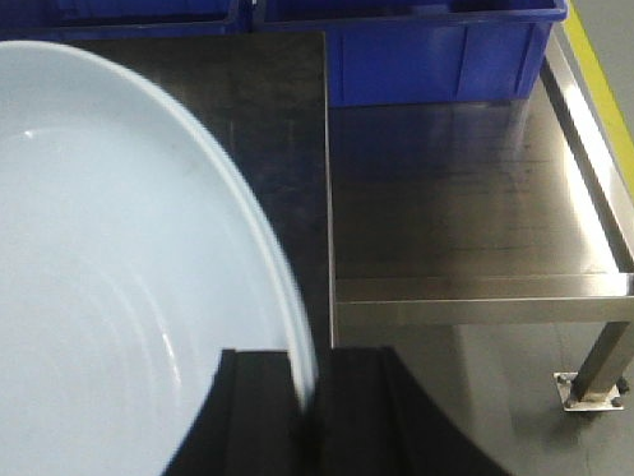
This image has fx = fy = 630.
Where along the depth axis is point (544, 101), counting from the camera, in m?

Roughly 1.093m

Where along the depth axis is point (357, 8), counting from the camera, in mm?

Roughly 1174mm

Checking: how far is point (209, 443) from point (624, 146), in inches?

Roughly 64.8in

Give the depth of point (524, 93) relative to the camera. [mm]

Roughly 1103mm

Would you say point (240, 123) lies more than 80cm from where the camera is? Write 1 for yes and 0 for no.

0

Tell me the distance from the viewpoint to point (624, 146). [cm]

Roughly 154.0cm

